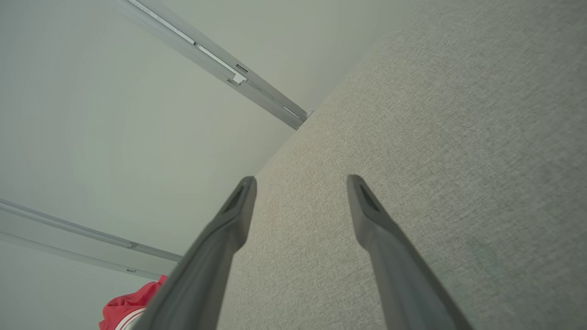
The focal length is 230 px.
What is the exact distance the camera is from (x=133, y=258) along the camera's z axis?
1.018m

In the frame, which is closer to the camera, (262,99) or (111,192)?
(262,99)

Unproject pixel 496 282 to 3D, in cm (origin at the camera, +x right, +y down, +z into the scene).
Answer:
(11.3, 6.6, 11.9)

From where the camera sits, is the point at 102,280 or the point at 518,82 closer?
the point at 518,82

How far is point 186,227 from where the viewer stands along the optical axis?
97.4 cm

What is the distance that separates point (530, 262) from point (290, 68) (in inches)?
24.19

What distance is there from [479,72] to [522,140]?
0.248 feet

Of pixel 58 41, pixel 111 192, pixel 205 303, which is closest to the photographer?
pixel 205 303

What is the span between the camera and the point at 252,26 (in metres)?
0.552

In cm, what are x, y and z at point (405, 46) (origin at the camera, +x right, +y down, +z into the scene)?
(14.2, -14.9, 27.9)

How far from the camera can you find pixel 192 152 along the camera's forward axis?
752 millimetres

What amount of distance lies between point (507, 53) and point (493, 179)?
11.0 cm

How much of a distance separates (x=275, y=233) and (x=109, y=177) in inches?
30.65

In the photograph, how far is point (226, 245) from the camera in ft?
0.251

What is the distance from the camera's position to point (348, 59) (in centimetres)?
62.2

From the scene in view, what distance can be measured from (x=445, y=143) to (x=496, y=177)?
4.5 centimetres

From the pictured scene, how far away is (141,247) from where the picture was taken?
3.386ft

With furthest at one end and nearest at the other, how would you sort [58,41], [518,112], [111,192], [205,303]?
[111,192]
[58,41]
[518,112]
[205,303]

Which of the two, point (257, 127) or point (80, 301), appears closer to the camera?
point (257, 127)

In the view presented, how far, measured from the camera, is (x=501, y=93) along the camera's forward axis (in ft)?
0.524

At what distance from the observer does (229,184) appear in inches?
33.49

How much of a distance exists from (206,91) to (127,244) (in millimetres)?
845

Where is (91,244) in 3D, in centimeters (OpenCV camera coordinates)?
(-86.1, 34.2, 93.1)
